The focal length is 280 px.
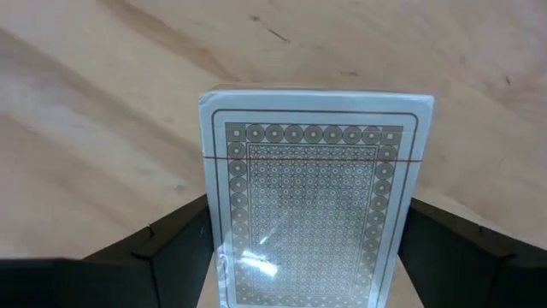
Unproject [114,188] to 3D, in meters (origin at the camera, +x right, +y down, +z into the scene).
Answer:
(-0.097, 0.019, 0.165)

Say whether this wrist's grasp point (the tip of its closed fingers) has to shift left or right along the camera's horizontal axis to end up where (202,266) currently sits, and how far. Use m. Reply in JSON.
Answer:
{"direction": "left", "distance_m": 0.033}

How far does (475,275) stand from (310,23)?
0.363ft

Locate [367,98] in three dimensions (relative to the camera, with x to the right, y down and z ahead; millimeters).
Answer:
(26, -16, 76)

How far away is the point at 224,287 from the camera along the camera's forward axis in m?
0.103

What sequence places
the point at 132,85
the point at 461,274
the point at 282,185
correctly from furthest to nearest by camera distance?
1. the point at 132,85
2. the point at 282,185
3. the point at 461,274

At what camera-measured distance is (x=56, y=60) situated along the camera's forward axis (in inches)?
5.76

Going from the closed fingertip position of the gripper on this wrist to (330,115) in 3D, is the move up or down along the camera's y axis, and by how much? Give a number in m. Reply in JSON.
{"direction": "up", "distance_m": 0.030}

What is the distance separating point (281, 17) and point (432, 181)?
0.107 m

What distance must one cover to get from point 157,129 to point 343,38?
0.105 meters

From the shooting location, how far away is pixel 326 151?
0.269 feet

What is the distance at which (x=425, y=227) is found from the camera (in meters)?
0.081

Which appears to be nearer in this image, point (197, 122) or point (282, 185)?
point (282, 185)

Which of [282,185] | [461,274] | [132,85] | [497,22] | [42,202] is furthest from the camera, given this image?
[42,202]

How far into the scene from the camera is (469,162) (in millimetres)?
132

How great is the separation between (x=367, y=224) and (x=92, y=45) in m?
0.156

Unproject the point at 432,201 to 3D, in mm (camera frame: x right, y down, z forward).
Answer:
(81, 23, 140)

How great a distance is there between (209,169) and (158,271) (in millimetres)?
33

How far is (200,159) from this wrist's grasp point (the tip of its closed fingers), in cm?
6.8

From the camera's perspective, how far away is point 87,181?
0.546 feet

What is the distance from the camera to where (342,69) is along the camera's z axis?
0.419 ft

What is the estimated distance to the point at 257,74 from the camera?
0.134 metres

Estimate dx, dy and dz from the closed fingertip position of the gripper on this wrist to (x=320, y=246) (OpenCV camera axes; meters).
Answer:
(0.005, 0.013, -0.013)

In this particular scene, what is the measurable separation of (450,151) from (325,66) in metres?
0.073

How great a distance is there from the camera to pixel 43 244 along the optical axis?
18.7cm

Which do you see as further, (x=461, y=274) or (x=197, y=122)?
(x=197, y=122)

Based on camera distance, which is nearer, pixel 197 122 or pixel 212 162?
pixel 212 162
